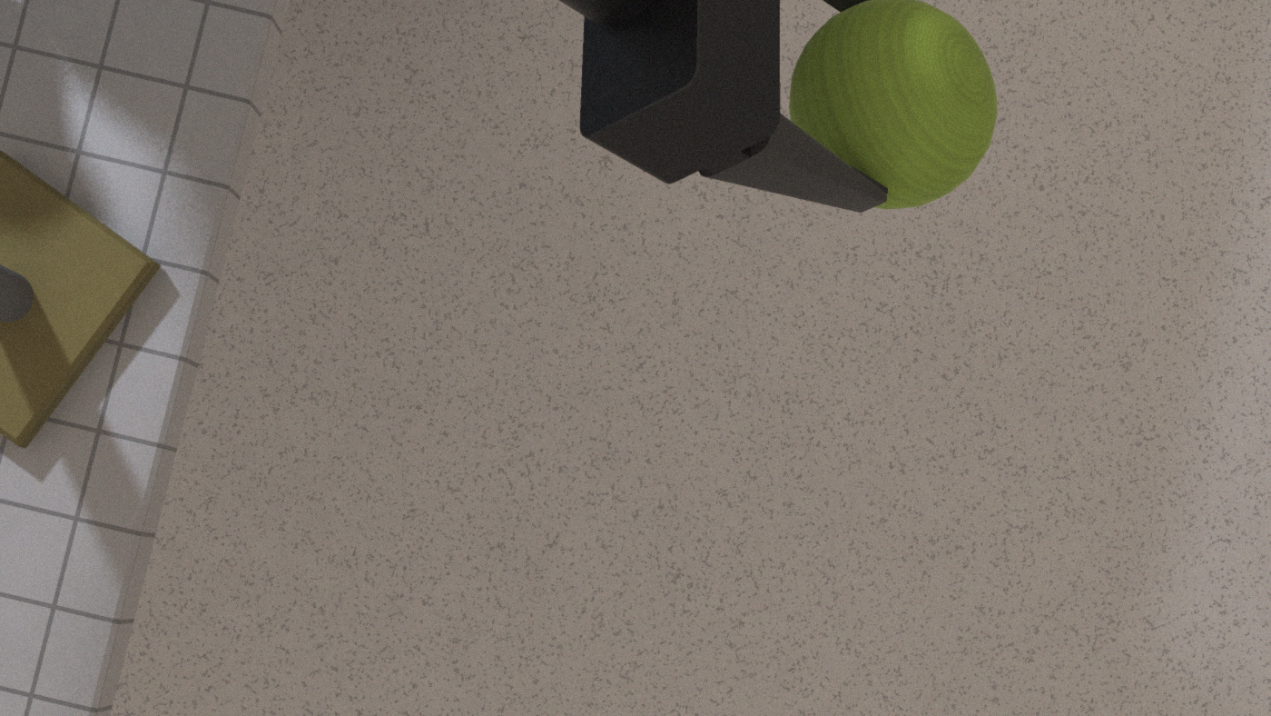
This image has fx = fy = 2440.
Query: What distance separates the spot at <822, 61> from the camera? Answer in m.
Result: 0.78 m
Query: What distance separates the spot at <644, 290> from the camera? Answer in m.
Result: 1.63 m
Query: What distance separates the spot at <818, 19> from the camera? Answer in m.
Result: 1.65 m
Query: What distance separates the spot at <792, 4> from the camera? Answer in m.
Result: 1.65 m
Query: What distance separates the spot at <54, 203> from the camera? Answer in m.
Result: 0.88 m
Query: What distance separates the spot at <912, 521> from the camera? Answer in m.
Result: 1.62 m
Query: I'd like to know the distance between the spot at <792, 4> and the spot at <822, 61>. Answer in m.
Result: 0.89 m
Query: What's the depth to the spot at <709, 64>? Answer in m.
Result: 0.69 m
